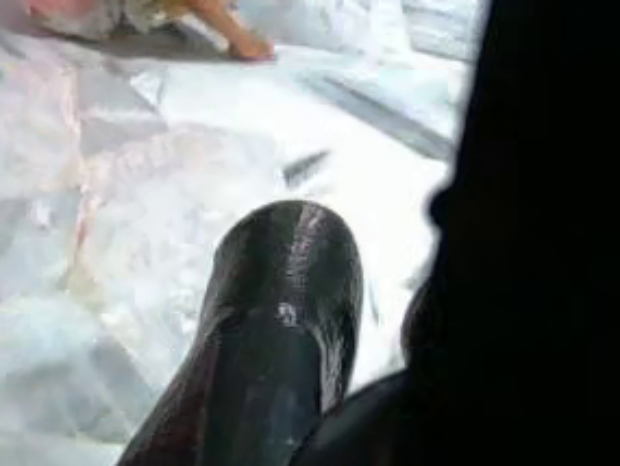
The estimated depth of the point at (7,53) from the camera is 138 centimetres.
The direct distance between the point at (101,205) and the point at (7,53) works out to 38 centimetres.
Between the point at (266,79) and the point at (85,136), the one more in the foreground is the point at (85,136).
